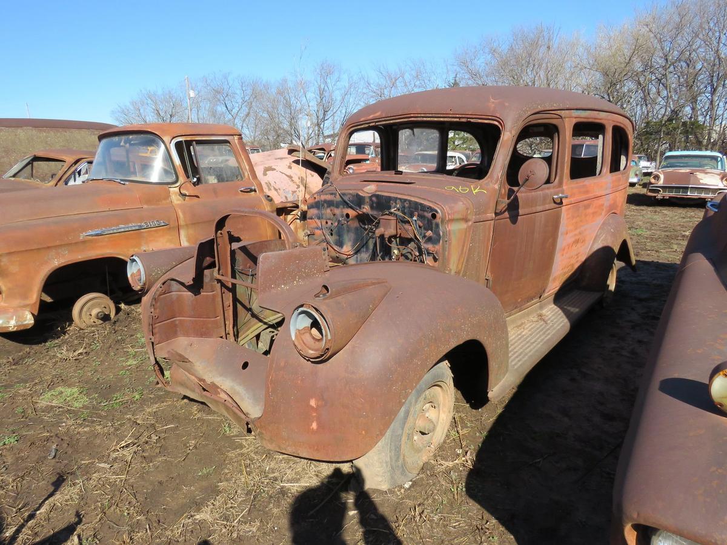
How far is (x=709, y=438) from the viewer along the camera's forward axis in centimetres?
129

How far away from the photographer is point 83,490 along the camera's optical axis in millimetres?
2551

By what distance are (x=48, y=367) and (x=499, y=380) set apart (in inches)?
149

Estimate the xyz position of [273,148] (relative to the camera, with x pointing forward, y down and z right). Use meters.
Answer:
(27.39, -7.35, -5.31)

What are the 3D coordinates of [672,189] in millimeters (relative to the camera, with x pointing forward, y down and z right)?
(13383, -2387, 8926)

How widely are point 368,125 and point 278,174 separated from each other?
3174 millimetres

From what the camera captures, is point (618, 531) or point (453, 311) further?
point (453, 311)

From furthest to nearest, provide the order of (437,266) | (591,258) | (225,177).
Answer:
(225,177) → (591,258) → (437,266)

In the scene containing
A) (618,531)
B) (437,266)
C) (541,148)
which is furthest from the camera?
(541,148)

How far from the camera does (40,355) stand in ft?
14.0

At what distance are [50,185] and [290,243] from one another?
5.38m

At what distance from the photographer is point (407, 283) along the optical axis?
240 cm

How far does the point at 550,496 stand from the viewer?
245 centimetres

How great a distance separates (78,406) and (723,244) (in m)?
4.46

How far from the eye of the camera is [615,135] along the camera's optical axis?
15.6 feet

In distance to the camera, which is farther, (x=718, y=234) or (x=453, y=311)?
(x=718, y=234)

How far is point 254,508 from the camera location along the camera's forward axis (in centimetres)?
239

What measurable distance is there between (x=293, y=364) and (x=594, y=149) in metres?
4.66

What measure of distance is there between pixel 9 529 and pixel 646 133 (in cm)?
3243

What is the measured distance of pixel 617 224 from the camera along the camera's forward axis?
4691 mm

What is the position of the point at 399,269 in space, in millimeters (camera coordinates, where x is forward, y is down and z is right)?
(2645, -19, 206)

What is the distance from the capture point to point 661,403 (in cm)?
149

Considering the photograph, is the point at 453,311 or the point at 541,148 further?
the point at 541,148
